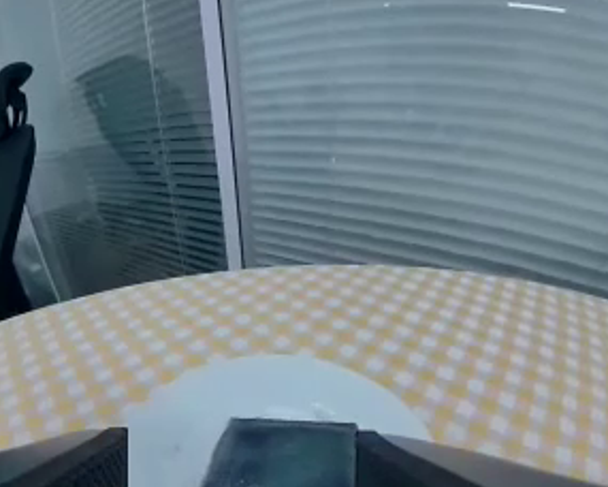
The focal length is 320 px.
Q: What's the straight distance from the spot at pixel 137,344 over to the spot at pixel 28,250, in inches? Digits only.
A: 53.4
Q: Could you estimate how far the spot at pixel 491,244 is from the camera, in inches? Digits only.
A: 14.9
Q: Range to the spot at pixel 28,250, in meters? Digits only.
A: 1.059
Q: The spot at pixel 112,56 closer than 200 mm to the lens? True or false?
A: false
